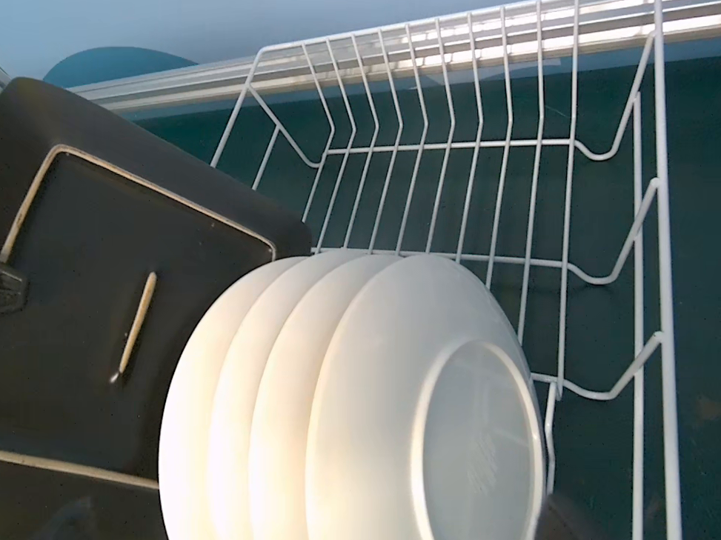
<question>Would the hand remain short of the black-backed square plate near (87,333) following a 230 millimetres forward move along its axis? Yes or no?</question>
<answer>no</answer>
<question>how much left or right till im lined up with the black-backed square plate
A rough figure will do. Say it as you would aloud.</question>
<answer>left one hundred eight millimetres</answer>
